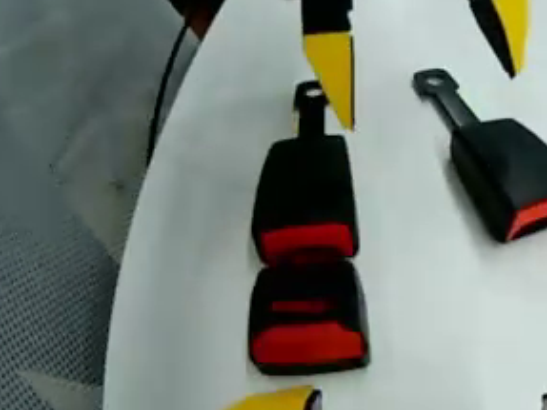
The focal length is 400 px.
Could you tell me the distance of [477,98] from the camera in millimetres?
258

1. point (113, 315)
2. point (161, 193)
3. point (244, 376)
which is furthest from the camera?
point (161, 193)

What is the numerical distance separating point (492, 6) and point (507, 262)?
0.129 m

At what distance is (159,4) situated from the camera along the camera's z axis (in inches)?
14.17

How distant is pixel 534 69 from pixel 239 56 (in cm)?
25.8

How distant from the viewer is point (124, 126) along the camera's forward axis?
1.060 ft

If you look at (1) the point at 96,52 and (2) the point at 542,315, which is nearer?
(2) the point at 542,315

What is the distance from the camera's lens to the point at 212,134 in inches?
11.34

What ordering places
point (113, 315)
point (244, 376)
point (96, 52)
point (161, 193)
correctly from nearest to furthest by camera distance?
point (244, 376) → point (113, 315) → point (161, 193) → point (96, 52)

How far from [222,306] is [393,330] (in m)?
0.087

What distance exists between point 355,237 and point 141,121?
0.232 m

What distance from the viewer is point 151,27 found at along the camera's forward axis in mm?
355

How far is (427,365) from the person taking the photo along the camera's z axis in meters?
0.159

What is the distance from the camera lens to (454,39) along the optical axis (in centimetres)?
31.1

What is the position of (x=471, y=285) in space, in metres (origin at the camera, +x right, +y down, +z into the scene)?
(0.095, 0.040, 0.176)

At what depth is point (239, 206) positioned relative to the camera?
0.240 m

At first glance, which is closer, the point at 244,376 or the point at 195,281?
the point at 244,376

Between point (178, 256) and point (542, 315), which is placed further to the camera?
point (178, 256)

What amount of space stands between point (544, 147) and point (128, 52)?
340 millimetres

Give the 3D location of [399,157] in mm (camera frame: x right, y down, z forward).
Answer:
(76, -30, 237)

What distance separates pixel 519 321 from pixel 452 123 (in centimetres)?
13.7

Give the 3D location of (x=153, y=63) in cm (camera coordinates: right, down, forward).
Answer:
(-12.1, -12.9, 35.7)

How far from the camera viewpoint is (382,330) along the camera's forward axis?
0.175 meters
